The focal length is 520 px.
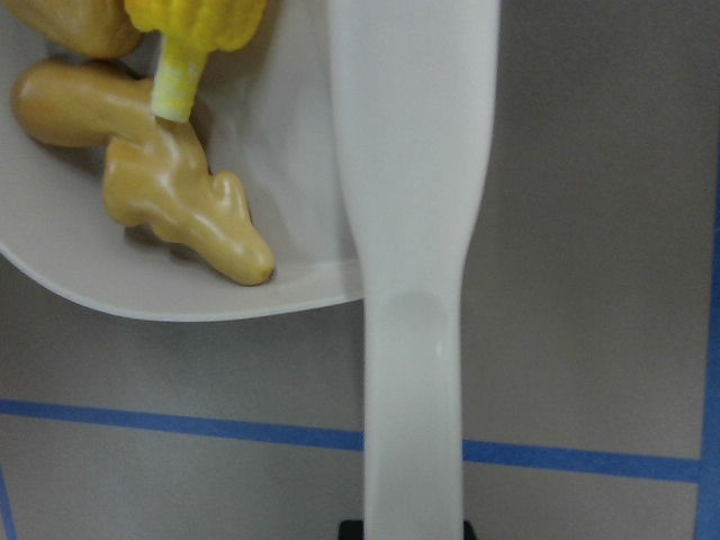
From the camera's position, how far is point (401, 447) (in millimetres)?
129

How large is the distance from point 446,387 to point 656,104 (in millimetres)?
125

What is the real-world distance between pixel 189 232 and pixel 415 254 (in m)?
0.12

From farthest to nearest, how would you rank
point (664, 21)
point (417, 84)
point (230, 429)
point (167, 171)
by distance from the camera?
point (230, 429)
point (167, 171)
point (664, 21)
point (417, 84)

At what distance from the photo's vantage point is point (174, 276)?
8.80 inches

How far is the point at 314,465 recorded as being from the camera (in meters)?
0.26

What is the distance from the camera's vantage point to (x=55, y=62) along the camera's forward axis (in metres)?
0.22

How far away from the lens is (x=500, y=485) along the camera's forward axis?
225 mm

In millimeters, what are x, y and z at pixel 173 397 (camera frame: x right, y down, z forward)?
(-99, 69, 275)

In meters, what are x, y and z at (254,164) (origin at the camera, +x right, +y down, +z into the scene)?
(-0.047, -0.045, 0.228)

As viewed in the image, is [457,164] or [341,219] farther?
[341,219]

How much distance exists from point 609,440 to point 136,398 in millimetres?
234

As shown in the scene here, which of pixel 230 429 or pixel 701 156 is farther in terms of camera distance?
pixel 230 429

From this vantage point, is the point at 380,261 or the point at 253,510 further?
the point at 253,510

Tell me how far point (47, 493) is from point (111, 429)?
8.2 cm

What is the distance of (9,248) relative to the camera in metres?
0.20

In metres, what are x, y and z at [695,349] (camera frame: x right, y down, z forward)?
(0.121, 0.029, 0.188)

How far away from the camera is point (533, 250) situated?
19.9 centimetres

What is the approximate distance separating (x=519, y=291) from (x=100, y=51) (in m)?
0.19

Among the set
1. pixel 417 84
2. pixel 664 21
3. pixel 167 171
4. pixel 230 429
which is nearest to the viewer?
pixel 417 84

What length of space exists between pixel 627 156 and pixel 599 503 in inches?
5.46

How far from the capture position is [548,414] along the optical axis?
8.33 inches

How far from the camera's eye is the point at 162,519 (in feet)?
0.98
